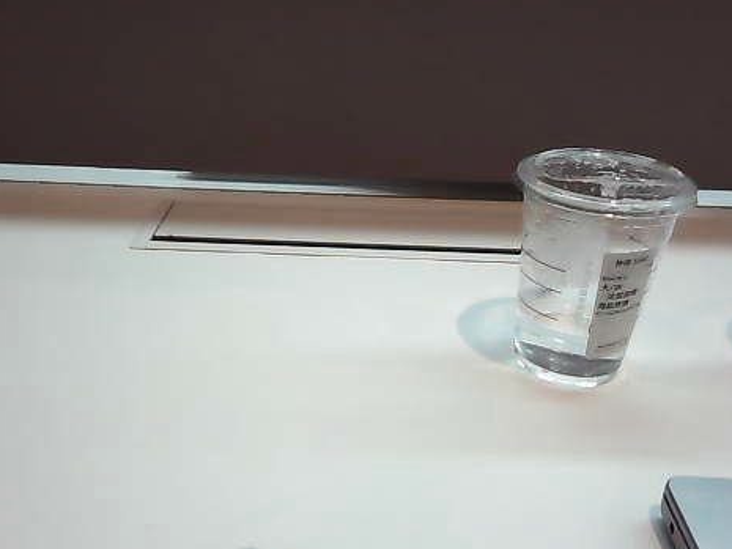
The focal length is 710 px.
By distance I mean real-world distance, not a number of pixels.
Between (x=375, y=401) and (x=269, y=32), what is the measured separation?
1.280 feet

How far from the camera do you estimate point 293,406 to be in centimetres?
40.7

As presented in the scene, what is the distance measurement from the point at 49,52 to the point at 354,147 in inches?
11.70

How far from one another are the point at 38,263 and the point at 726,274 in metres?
0.56

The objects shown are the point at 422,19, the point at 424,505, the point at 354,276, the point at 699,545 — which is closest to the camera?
the point at 699,545

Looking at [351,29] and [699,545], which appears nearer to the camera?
[699,545]

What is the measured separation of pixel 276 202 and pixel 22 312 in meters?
0.29

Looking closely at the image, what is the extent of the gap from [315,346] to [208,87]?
32.9 centimetres

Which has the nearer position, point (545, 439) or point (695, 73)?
point (545, 439)

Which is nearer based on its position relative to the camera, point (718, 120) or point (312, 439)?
point (312, 439)

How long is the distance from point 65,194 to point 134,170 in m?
0.07

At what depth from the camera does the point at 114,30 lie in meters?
0.65

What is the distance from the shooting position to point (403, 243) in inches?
24.92

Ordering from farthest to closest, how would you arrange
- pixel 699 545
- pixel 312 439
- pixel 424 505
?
1. pixel 312 439
2. pixel 424 505
3. pixel 699 545

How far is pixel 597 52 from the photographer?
667 mm

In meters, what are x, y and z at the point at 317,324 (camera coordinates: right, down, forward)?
(-0.034, 0.035, 0.493)

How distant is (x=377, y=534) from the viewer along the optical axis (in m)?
0.32

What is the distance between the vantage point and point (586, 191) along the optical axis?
1.299 ft

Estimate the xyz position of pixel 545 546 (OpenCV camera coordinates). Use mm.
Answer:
(80, 122, 321)

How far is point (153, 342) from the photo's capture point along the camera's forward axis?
1.518 ft

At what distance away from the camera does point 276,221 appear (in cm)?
66.8

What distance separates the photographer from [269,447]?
0.37 metres

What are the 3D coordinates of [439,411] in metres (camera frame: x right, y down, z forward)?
(0.042, 0.079, 0.409)
